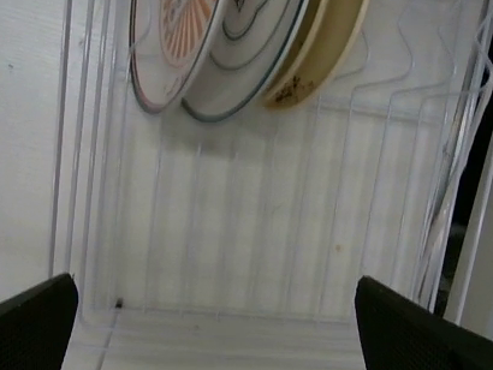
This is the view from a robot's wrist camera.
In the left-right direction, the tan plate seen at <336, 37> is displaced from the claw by 63 mm right.
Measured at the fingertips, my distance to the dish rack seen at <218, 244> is 263 mm.
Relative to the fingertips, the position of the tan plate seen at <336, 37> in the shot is higher.
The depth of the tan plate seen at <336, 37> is 274 mm.
